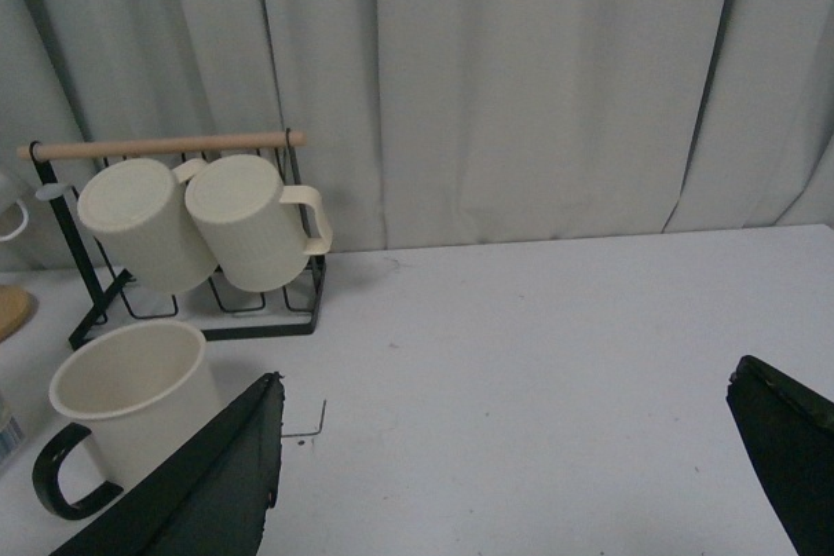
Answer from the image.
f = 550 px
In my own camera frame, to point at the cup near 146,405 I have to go down.
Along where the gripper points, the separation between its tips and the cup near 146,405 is sixteen centimetres.
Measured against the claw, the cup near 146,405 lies left.
